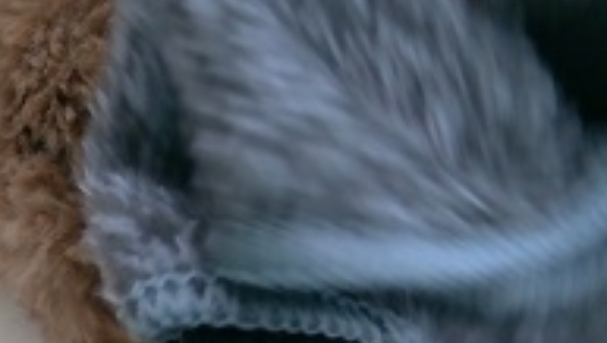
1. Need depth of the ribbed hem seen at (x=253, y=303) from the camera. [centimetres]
8.4 centimetres
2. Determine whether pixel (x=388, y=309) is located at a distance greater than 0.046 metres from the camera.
Yes
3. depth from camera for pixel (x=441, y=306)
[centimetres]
8.7 centimetres
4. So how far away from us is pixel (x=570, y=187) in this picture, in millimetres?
89 millimetres
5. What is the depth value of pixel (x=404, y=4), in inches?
4.2 inches
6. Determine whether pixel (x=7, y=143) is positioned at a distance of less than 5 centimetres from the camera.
No
